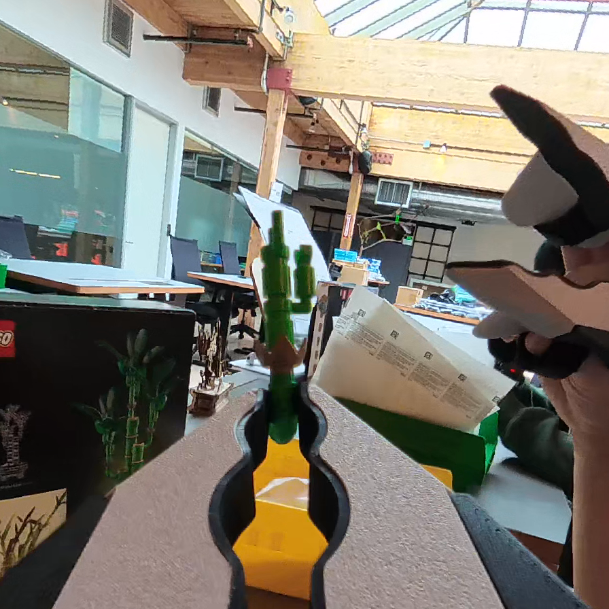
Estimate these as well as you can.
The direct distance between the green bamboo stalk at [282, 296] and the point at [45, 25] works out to 615.3 cm.
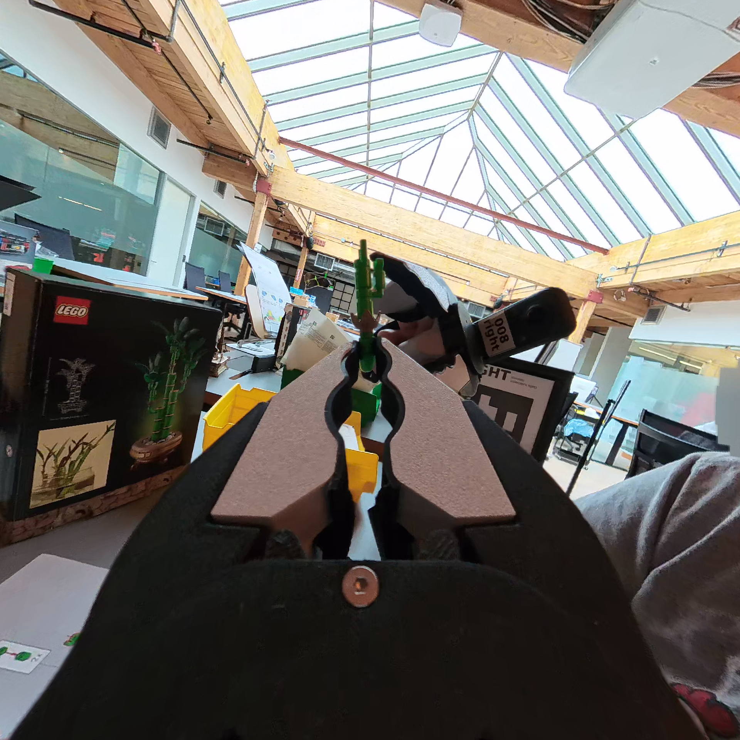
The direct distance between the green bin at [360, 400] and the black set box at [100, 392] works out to 59.7 cm.
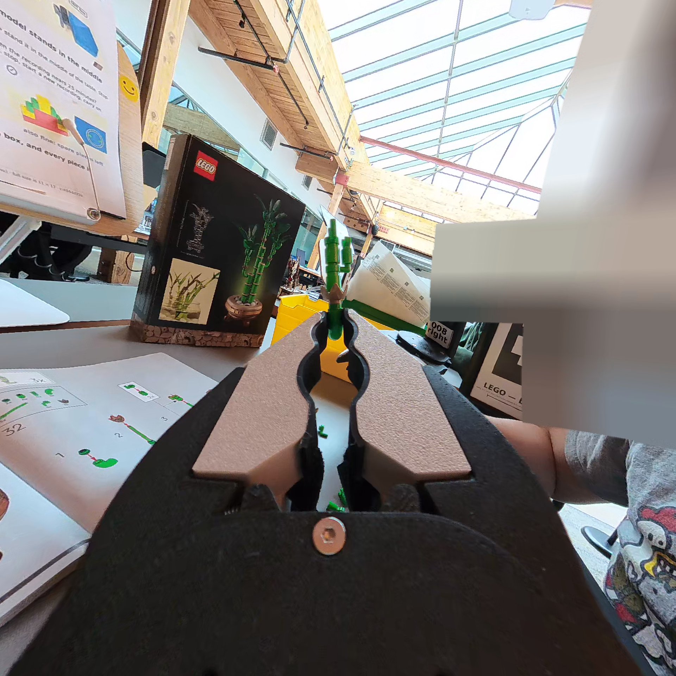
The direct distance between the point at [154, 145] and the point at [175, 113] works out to 210.3 cm.
